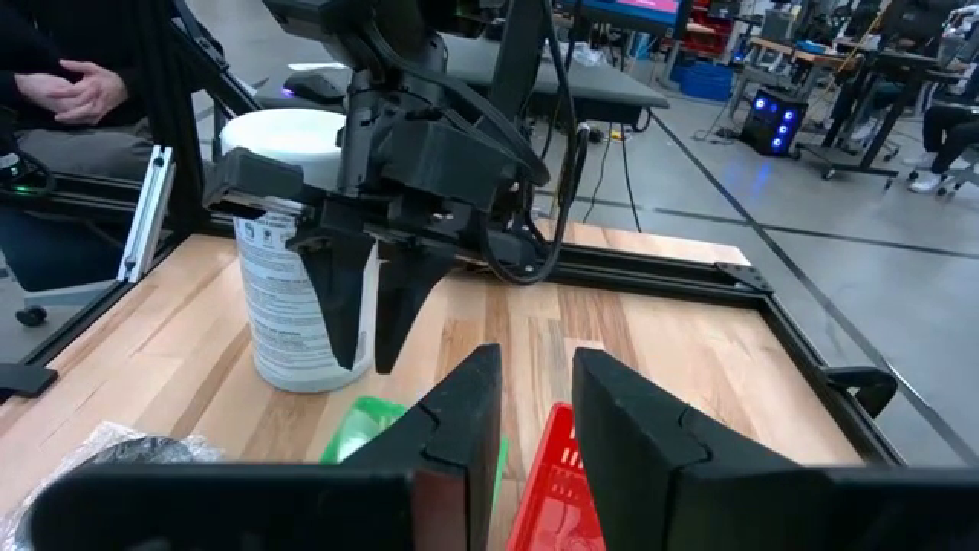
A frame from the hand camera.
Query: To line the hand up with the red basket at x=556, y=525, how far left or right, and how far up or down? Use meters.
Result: right 0.04 / down 0.24
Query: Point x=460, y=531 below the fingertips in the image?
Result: yes
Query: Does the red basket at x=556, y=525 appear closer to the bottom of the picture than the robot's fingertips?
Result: yes
